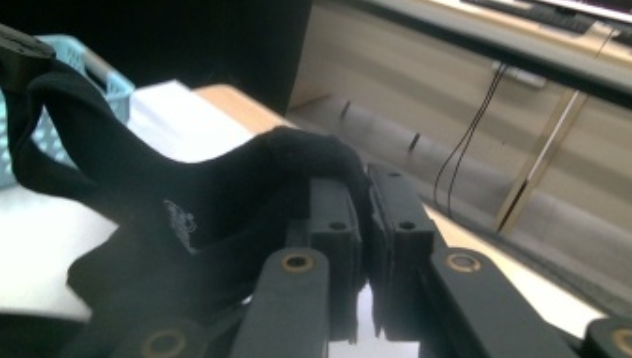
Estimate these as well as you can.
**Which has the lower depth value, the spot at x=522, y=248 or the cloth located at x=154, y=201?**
Going with the cloth located at x=154, y=201.

